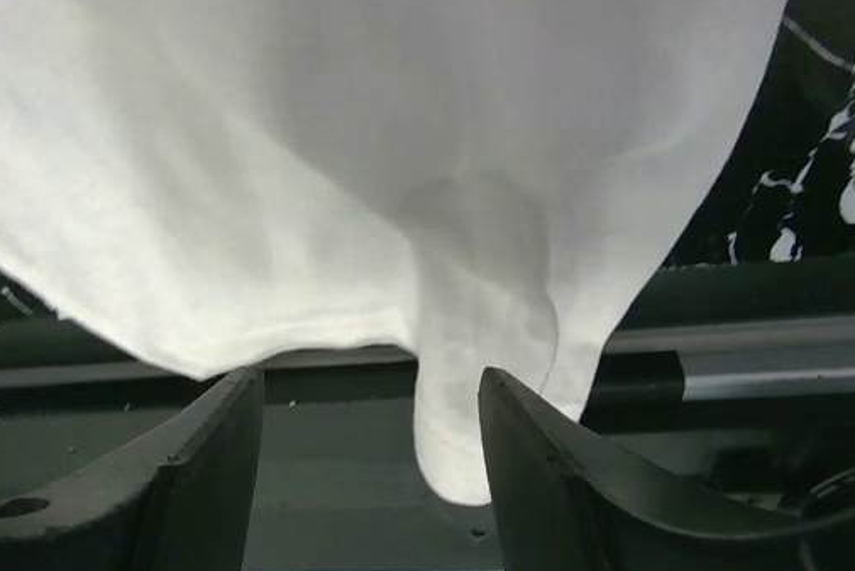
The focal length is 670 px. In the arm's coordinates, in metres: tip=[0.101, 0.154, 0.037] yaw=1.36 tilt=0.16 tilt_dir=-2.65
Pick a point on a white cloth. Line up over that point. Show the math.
White cloth: pixel (253, 122)
Where the gripper would land: (383, 288)
Gap right in the image ≈ -0.028 m
Gap up in the image ≈ 0.047 m
Image right, in the arm's axes = (cos(yaw), sin(yaw)) = (cos(1.36), sin(1.36)) = (0.209, 0.978)
Image up, in the arm's axes = (-sin(yaw), cos(yaw)) = (-0.978, 0.209)
Move = gap right × image right + gap up × image up = -0.028 × (0.209, 0.978) + 0.047 × (-0.978, 0.209) = (-0.052, -0.018) m
New position = tip + move = (0.101, 0.154) + (-0.052, -0.018) = (0.049, 0.136) m
Length of the move = √((-0.052)² + (-0.018)²) = 0.055 m
Lined up before moving (within 0.02 m)? 0.055 ≥ 0.02, so no
